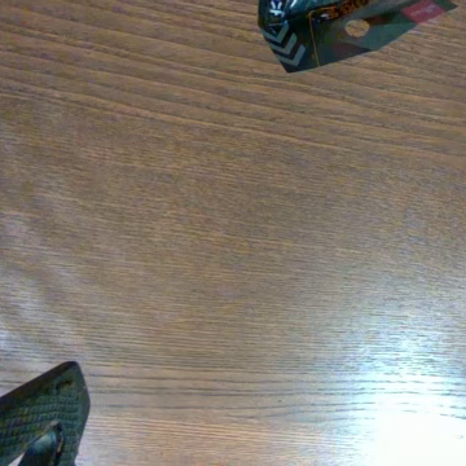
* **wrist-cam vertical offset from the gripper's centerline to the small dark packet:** 7.1 centimeters up.
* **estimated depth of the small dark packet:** 17.2 centimeters.
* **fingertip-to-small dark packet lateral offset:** 1.0 centimeters right.
